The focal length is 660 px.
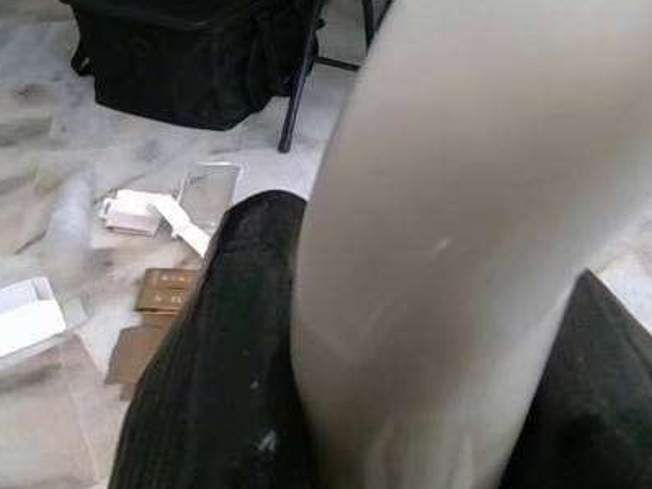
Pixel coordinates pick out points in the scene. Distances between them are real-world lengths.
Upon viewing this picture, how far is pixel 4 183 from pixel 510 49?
4.105 ft

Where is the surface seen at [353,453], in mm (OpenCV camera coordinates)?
(3, 20, 63)

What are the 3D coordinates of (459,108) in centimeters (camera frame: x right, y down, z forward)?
(1.3, -1.4, 6.5)

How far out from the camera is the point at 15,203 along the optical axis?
43.91 inches

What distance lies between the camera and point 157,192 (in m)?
1.146

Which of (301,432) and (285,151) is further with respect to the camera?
(285,151)

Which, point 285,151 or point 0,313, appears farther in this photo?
point 285,151

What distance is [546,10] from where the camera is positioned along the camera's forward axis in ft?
0.203

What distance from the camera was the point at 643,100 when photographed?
6.1cm

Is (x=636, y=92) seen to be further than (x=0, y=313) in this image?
No

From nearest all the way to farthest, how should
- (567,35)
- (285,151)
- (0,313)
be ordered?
(567,35) → (0,313) → (285,151)

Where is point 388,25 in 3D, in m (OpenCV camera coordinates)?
(0.007, -0.026, 0.075)

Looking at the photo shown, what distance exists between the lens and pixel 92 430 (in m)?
0.824

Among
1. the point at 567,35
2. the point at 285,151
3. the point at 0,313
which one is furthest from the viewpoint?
the point at 285,151

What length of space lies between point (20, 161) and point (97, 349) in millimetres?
494

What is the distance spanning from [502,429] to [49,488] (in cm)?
83.6

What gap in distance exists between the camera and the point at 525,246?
6.9 cm

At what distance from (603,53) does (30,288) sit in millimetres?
1005

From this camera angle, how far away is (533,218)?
67 millimetres

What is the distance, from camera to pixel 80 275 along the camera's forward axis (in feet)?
3.283

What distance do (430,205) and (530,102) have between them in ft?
0.046

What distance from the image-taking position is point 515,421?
0.066m
